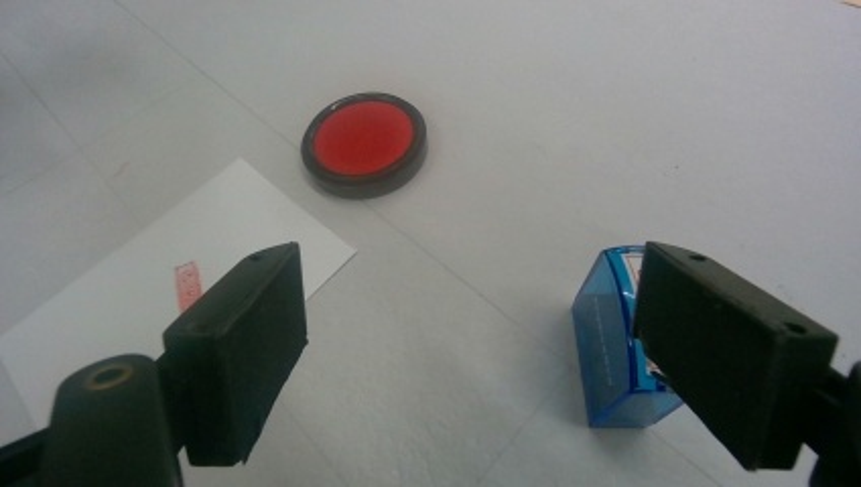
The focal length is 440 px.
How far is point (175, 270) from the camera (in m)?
0.22
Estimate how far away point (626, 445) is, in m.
0.16
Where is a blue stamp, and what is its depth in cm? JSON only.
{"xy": [612, 352], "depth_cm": 14.0}
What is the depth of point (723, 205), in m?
0.21
